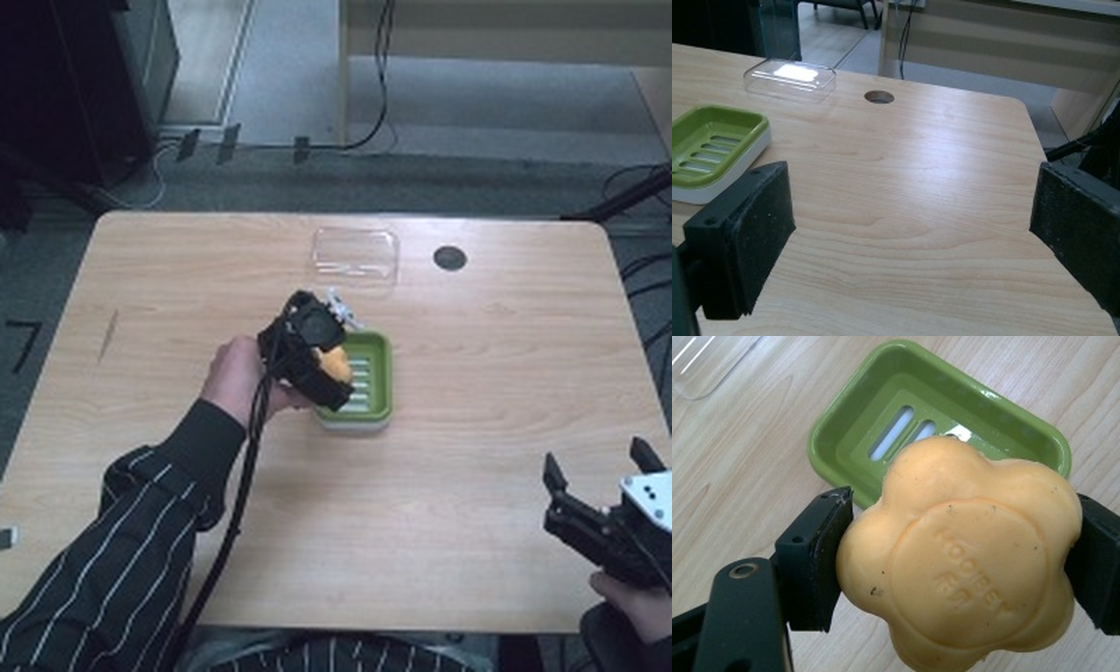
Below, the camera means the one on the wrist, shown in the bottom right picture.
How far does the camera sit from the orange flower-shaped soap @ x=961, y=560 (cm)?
Around 6.1 centimeters.
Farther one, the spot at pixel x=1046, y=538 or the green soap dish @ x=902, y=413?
The green soap dish @ x=902, y=413 lies farther out.
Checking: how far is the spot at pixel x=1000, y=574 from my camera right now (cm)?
6.1 centimeters or so.
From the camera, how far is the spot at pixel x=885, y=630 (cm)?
Around 18.5 centimeters.
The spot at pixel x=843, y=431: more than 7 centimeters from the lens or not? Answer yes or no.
yes
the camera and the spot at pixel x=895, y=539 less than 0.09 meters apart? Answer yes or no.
yes
